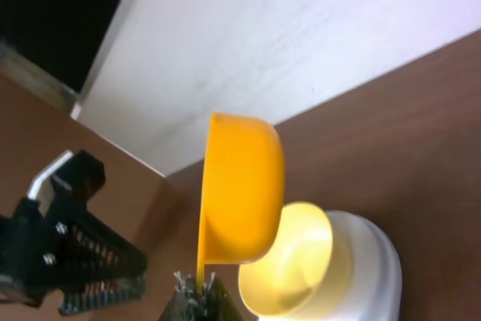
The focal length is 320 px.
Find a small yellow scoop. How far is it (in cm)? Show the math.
Position in the image: (244, 164)
Endpoints: (236, 263), (249, 117)
Apparent span = √((249 - 236)² + (263 - 117)²) = 147 px
Actual span ≈ 5.1 cm
Distance = focal length × actual span / apparent span = 320 × 5.1 / 147 = 11.1 cm
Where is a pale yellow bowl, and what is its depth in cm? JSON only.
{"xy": [294, 284], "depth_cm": 33.6}
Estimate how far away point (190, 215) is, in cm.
77.2
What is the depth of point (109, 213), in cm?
101.8
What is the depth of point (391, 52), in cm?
45.0
